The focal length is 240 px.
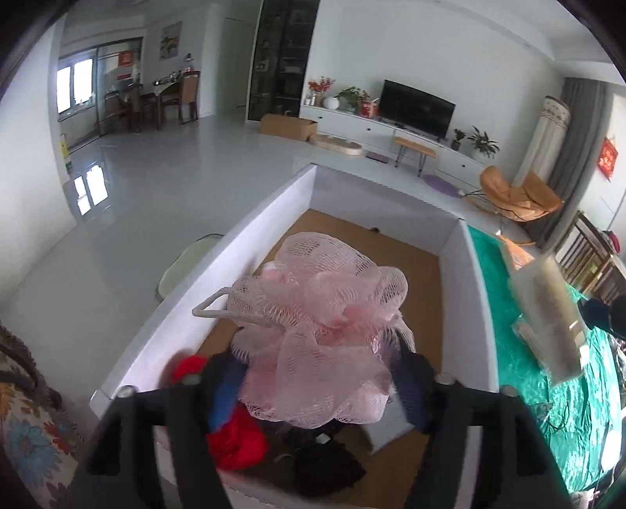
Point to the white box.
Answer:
(473, 297)

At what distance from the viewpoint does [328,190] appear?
0.450 m

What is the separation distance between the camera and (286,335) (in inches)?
3.92

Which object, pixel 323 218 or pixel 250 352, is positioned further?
pixel 323 218

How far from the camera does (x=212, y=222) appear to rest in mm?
1351

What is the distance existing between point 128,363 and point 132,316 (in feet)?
3.318

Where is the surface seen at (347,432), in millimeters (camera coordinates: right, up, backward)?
(32, -170, -208)

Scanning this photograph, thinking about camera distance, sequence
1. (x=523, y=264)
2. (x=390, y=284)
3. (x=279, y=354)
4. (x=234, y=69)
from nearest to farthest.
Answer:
1. (x=279, y=354)
2. (x=390, y=284)
3. (x=523, y=264)
4. (x=234, y=69)

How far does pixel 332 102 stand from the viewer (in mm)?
2418

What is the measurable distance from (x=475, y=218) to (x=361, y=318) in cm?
238.5

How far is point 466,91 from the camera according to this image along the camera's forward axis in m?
1.785

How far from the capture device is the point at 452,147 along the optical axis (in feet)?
7.465

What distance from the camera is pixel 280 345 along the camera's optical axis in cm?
9.9

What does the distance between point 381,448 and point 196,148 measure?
2791 millimetres

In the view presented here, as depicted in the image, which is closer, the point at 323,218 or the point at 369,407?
the point at 369,407

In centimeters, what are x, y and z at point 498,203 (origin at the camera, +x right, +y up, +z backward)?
(155.5, 56.1, -157.6)

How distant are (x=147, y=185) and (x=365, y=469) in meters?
2.219

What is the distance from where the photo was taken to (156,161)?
187.4 centimetres
